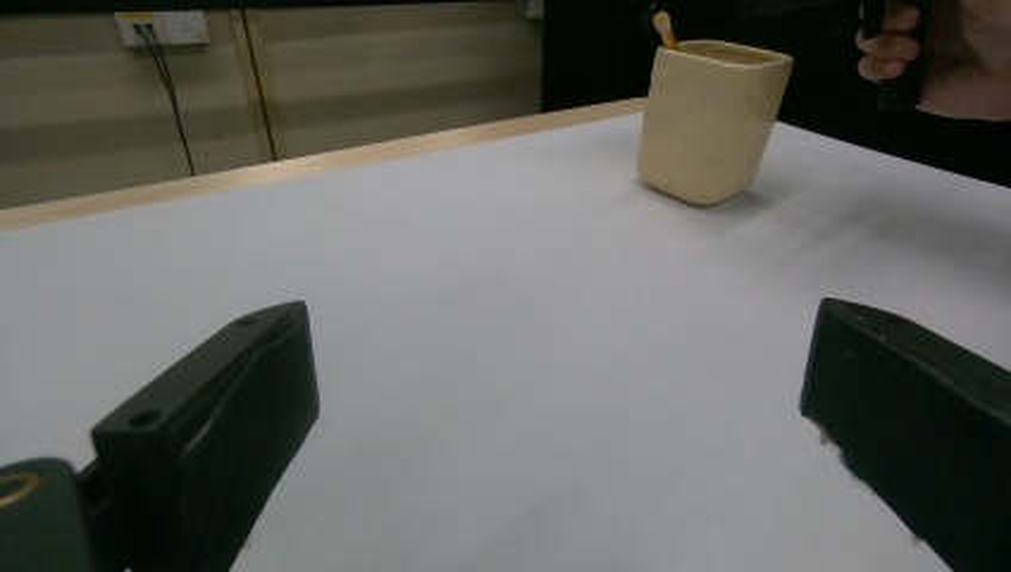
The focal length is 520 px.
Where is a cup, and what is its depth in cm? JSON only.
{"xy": [718, 84], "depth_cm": 36.3}
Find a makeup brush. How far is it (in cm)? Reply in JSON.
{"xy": [668, 29], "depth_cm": 38.2}
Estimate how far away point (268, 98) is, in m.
1.39
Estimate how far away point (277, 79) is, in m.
1.38
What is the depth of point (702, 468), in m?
0.21
